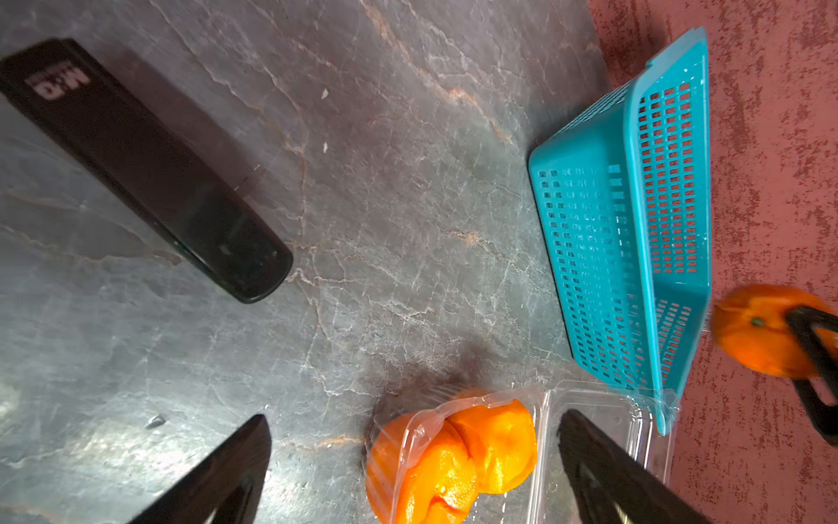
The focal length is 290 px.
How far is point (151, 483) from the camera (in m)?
0.14
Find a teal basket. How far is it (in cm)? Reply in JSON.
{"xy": [621, 170], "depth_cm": 22.8}
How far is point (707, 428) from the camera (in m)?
0.65
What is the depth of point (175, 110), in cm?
13.5
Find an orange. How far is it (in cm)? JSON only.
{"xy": [496, 432], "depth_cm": 21.2}
